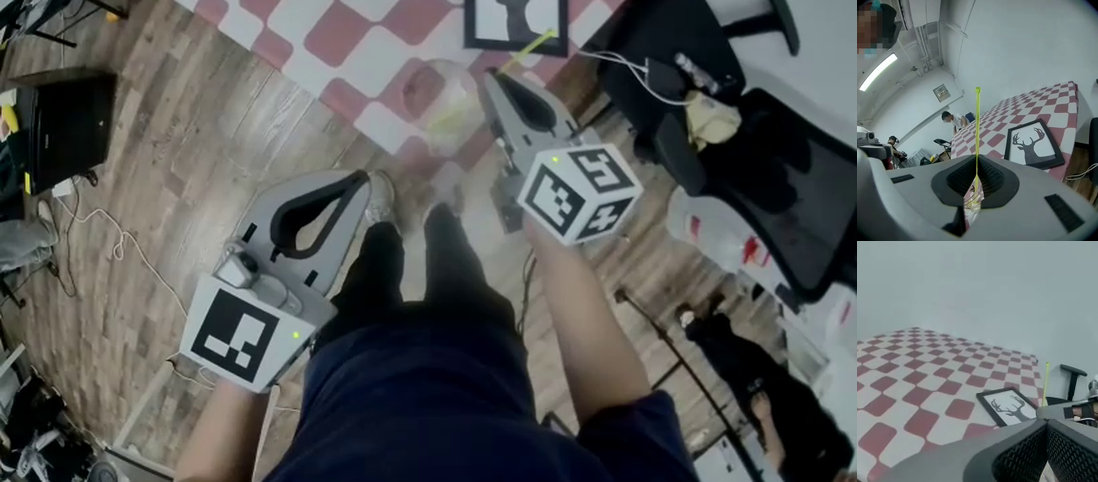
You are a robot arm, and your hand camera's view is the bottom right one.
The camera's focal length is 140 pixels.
- Pixel (956, 342) is how far from the camera?
[a] 2189 millimeters [b] 499 millimeters [c] 4585 millimeters [d] 1046 millimeters
- d
- How far does the camera sit from pixel (1081, 304)?
[a] 1353 millimeters [b] 802 millimeters
- b
- Find the depth of pixel (969, 378).
[a] 2693 millimeters [b] 618 millimeters [c] 296 millimeters [d] 1290 millimeters
- b
- Which is closer to where the photo was taken from, pixel (1041, 371) or pixel (962, 415)?
[a] pixel (1041, 371) [b] pixel (962, 415)
- b
- whats closer to the camera pixel (1062, 395) or pixel (914, 379)
[a] pixel (1062, 395) [b] pixel (914, 379)
- b
- How far off is pixel (962, 415) from pixel (1081, 304)?
[a] 1600 millimeters [b] 1026 millimeters
- b
